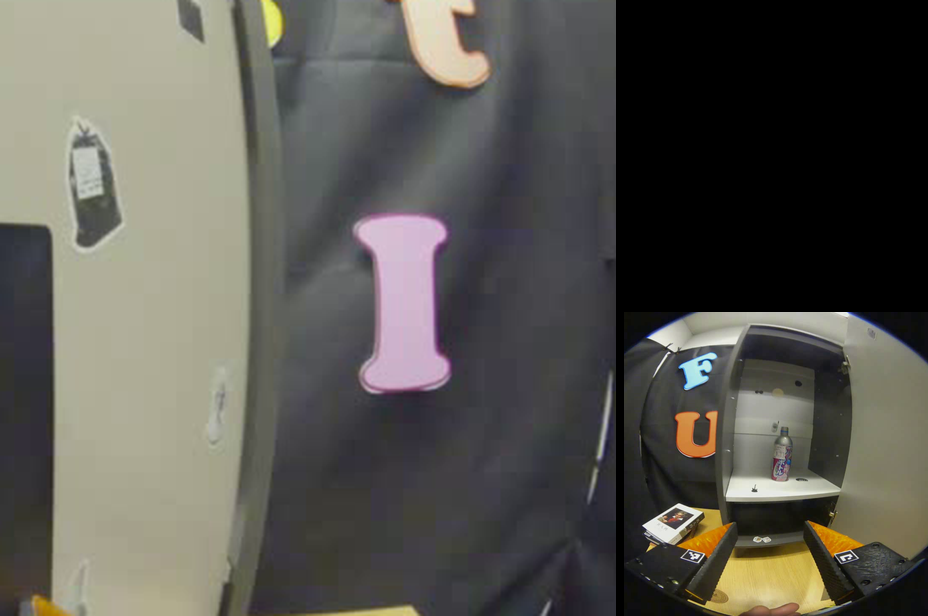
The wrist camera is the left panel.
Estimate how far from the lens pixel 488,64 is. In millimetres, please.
1130 millimetres.
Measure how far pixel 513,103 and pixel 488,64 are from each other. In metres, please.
0.091 metres.
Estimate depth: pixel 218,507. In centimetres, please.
43.6 centimetres.
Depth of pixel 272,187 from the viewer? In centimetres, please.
46.8 centimetres.
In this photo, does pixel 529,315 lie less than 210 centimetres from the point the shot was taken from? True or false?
True.
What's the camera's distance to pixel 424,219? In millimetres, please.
1098 millimetres.
